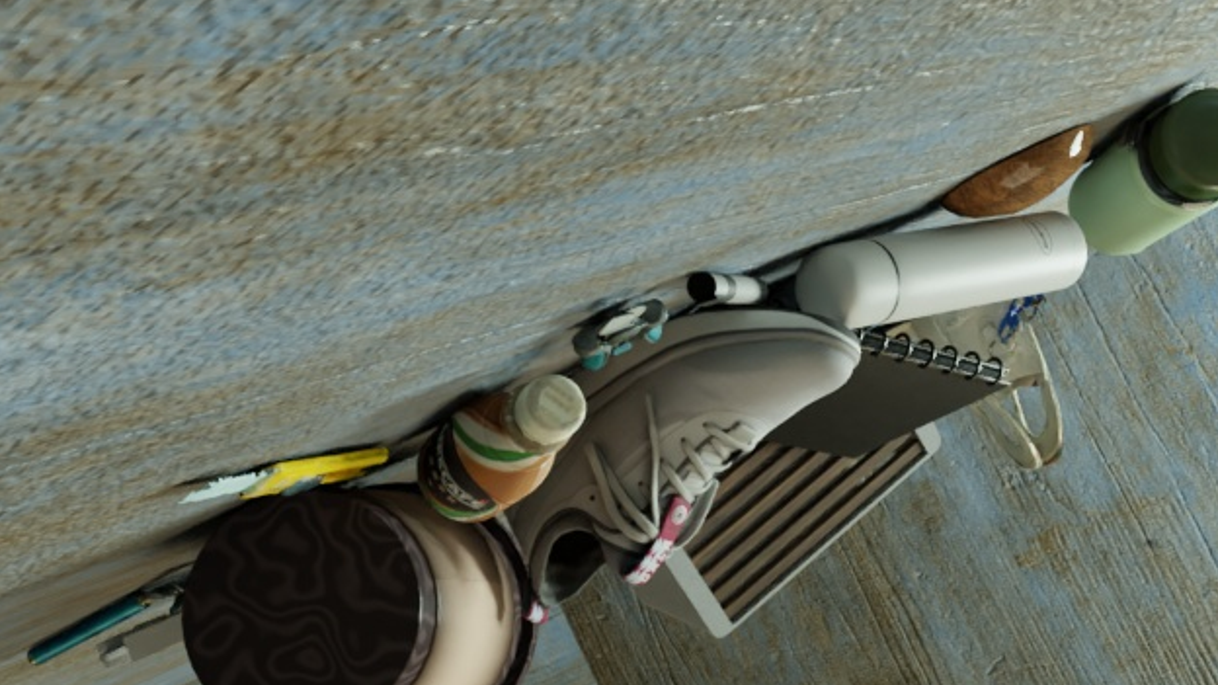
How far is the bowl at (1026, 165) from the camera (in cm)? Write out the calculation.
Edges: (942, 208), (1094, 131)
Real size across the view ≈ 10.4 cm
Apparent size = sqrt((1094 - 942)^2 + (208 - 131)^2) = 170 px
Focal length ≈ 1790 px
Distance from the camera = focal length * real size / apparent size = 1790 * 10.4 / 170 = 109.5 cm
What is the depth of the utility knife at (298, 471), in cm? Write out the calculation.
Edges: (187, 493), (390, 459)
Real size across the view ≈ 10.0 cm
Apparent size = sqrt((390 - 187)^2 + (493 - 459)^2) = 206 px
Distance from the camera = focal length * real size / apparent size = 1790 * 10.0 / 206 = 86.9 cm
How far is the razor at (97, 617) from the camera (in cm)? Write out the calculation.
Edges: (27, 654), (183, 585)
Real size across the view ≈ 10.7 cm
Apparent size = sqrt((183 - 27)^2 + (654 - 585)^2) = 171 px
Distance from the camera = focal length * real size / apparent size = 1790 * 10.7 / 171 = 112.0 cm
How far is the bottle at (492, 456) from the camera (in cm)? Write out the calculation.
Edges: (428, 501), (580, 387)
Real size across the view ≈ 10.1 cm
Apparent size = sqrt((580 - 428)^2 + (501 - 387)^2) = 190 px
Distance from the camera = focal length * real size / apparent size = 1790 * 10.1 / 190 = 95.2 cm
